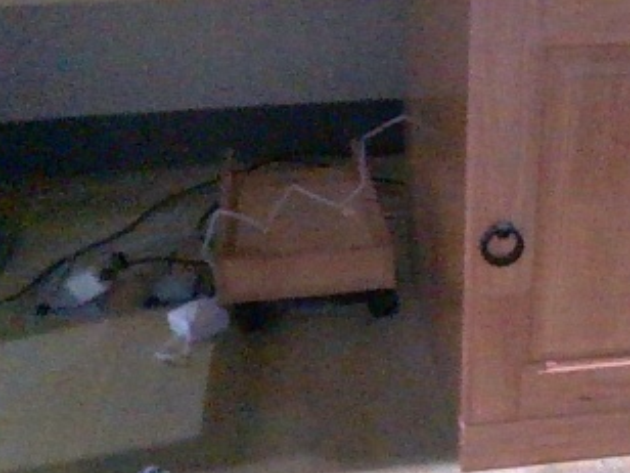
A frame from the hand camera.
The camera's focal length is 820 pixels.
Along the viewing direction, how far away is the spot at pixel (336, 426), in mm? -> Roughly 1003 mm
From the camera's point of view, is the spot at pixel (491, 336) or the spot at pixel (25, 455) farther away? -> The spot at pixel (25, 455)
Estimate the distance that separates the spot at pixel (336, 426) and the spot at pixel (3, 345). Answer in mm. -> Roughly 561 mm
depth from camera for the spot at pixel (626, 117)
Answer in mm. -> Roughly 722 mm
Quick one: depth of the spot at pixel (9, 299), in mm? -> Roughly 1412 mm
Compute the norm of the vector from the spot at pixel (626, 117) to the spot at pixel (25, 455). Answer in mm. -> Roughly 787 mm
